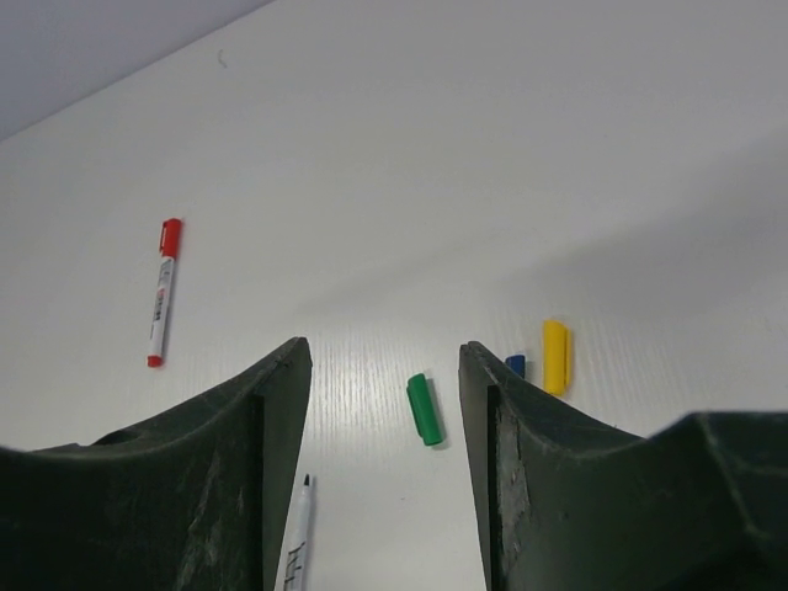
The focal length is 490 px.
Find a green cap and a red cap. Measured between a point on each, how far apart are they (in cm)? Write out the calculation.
Green cap: at (420, 397), depth ≈ 29.1 cm
Red cap: at (170, 228), depth ≈ 44.1 cm
Difference across the image ≈ 25.4 cm
Depth difference = 44.1 - 29.1 = 15.0 cm
Straight-line distance = √(difference across the image² + depth difference²) = √(25.4² + 15.0²) = 29.5 cm
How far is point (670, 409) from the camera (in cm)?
24.6
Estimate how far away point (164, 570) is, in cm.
6.8
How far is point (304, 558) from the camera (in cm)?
28.8
